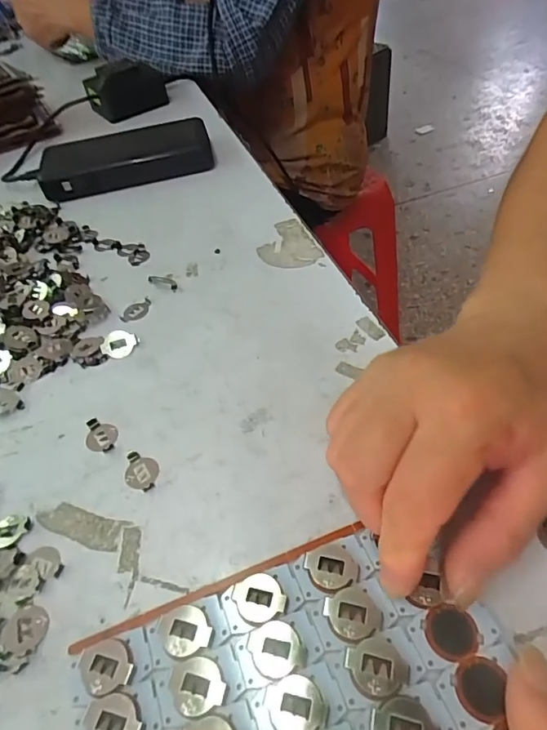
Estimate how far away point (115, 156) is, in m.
0.42
